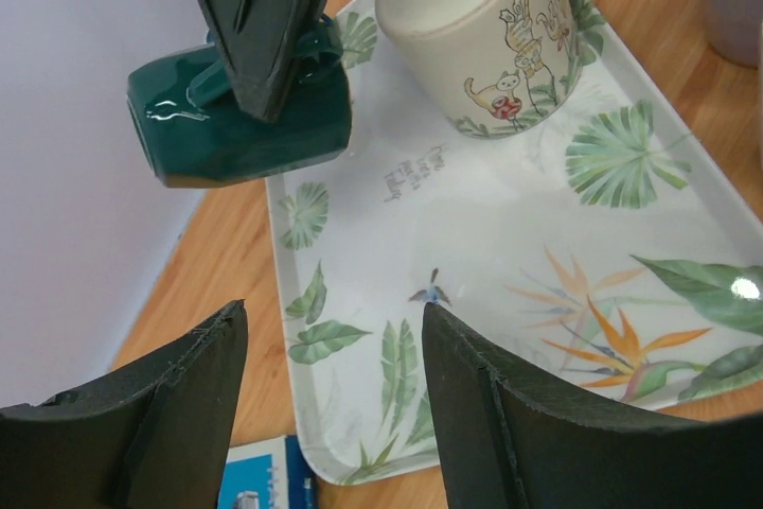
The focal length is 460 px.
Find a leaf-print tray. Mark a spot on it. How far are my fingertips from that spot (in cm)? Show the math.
Where the fingertips would meet: at (333, 312), depth: about 14.9 cm
Leaf-print tray: at (574, 230), depth: about 28.2 cm
Ahead = object depth - fingertip depth = 28.2 - 14.9 = 13.3 cm
Right of the fingertips: about 14.8 cm
Down from the fingertips: about -3.5 cm
Total distance = sqrt(ahead^2 + right^2 + down^2) = sqrt(13.3^2 + 14.8^2 + (-3.5)^2) = 20.2 cm
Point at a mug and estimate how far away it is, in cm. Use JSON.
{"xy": [490, 50], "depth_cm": 26.0}
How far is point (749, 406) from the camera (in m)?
0.214
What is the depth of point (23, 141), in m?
0.453
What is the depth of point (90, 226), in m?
0.525
